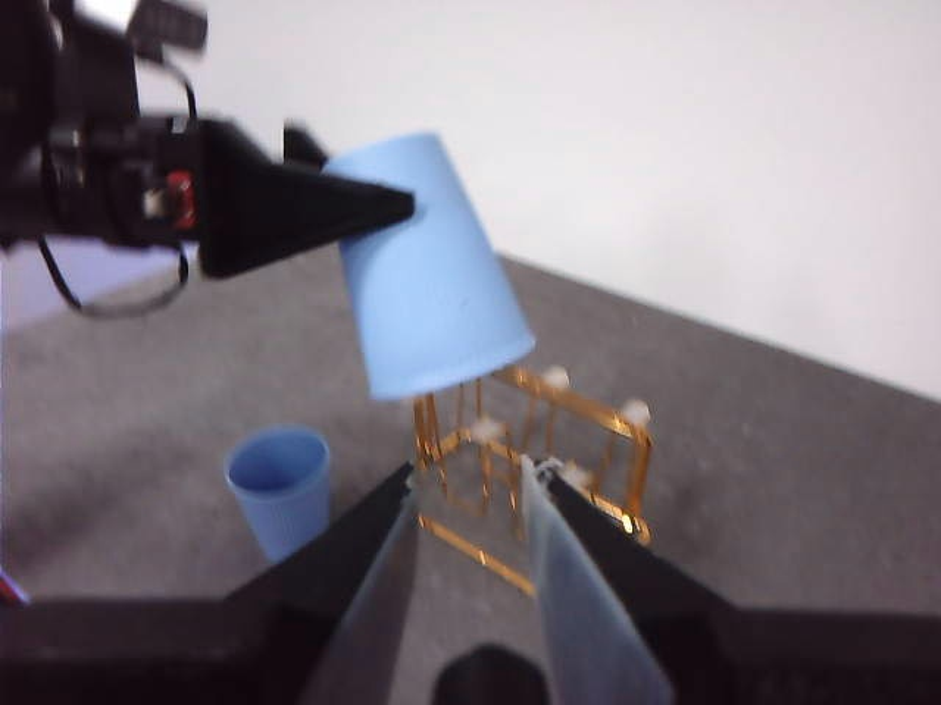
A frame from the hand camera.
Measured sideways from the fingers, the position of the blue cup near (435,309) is 17 mm to the left.
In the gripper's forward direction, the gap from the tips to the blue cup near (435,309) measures 125 mm.
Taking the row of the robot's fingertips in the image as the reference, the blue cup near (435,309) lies above it.
